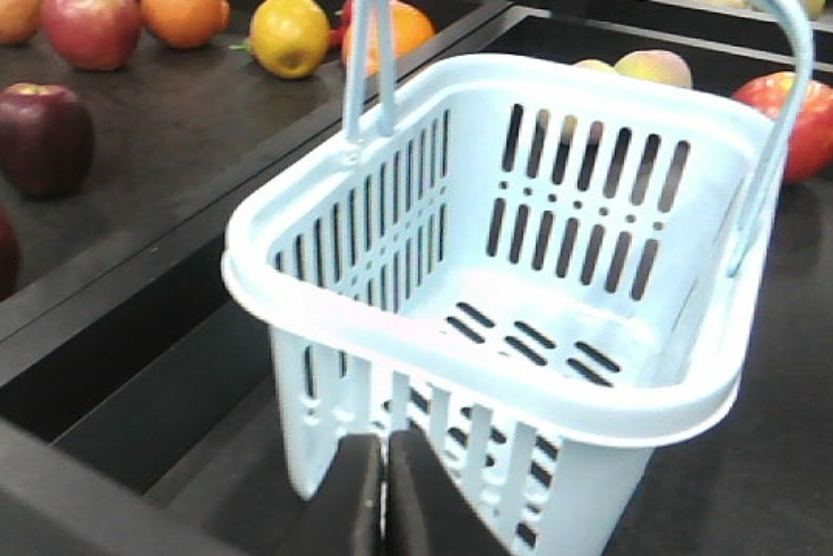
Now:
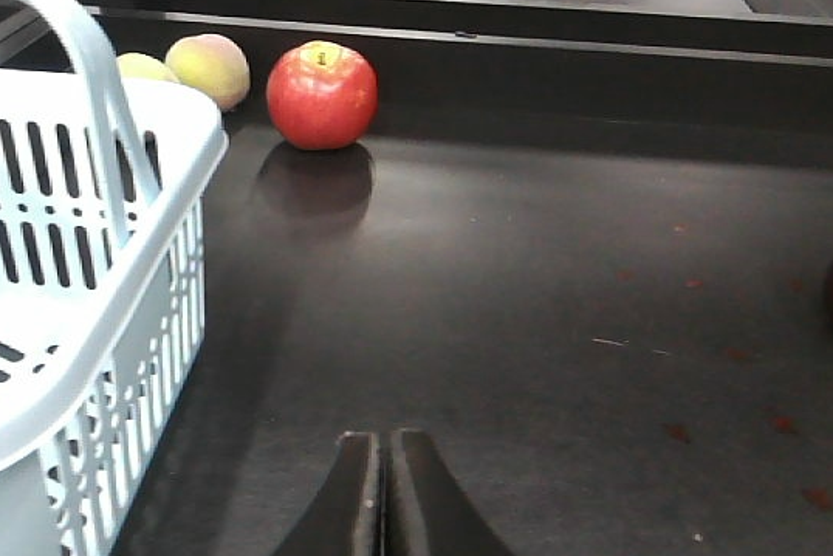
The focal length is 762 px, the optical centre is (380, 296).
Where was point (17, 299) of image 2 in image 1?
[489, 271]
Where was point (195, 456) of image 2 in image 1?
[665, 464]
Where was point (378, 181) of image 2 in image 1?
[829, 228]
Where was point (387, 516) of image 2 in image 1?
on the gripper
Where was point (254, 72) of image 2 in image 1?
hidden
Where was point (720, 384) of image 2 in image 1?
out of view
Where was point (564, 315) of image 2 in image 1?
out of view
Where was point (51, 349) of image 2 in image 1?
[517, 324]
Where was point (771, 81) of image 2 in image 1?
out of view
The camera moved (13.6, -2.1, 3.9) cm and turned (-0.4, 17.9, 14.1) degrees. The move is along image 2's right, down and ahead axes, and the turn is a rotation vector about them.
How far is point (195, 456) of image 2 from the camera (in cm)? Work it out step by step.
In image 1: (665, 464)
Lens distortion: small
Without the rotation = (665, 464) rotated by (0.4, -17.9, -14.1) degrees = (445, 406)
Shift in x = 445 - 195 = 250 px
Pixels from centre = 445 - 380 = 65 px
Depth = (focal length · move right - pixels from centre · move ahead) / shift = (762 · 13.6 - 65 · 3.9) / 250 = (10363.2 - 253.5) / 250 = 10109.7 / 250 = 40.4 cm
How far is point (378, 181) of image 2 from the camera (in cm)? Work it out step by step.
In image 1: (829, 228)
Lens distortion: small
Without the rotation = (829, 228) rotated by (0.4, -17.9, -14.1) degrees = (527, 163)
Shift in x = 527 - 378 = 149 px
Pixels from centre = 527 - 380 = 147 px
Depth = (focal length · move right - pixels from centre · move ahead) / shift = (762 · 13.6 - 147 · 3.9) / 149 = (10363.2 - 573.3) / 149 = 9789.9 / 149 = 65.7 cm
